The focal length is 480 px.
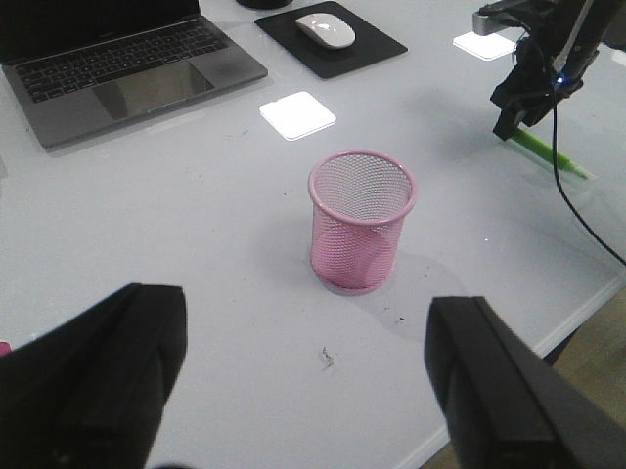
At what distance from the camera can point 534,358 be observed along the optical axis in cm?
8.7

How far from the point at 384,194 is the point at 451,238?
0.104 m

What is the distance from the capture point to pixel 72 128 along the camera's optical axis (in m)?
0.568

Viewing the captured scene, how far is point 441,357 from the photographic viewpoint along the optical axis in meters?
0.101

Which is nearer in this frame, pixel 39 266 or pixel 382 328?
pixel 382 328

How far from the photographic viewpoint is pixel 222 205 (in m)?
0.505

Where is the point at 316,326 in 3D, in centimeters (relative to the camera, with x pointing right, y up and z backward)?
(0.2, -9.8, -41.3)

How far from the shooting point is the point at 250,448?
34.5 cm

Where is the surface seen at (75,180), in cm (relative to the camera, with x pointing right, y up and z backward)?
(-25.8, 3.5, -52.3)

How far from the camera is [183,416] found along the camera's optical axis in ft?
1.175

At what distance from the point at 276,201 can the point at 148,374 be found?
42.8 cm

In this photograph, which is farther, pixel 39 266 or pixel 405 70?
pixel 405 70

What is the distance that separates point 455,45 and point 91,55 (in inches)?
21.27

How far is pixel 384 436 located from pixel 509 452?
313mm

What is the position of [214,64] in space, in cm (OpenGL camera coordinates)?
(-13.9, 20.7, -67.5)

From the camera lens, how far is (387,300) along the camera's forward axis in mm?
433

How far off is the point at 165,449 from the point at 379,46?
620mm

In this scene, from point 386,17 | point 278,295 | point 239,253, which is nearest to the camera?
point 278,295

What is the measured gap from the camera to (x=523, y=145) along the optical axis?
583 mm

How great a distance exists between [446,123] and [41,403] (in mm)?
604

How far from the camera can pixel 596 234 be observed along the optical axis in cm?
49.7

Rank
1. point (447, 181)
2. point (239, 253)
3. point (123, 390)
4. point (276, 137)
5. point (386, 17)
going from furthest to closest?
point (386, 17) > point (276, 137) > point (447, 181) > point (239, 253) > point (123, 390)

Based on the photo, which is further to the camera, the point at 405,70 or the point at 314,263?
the point at 405,70
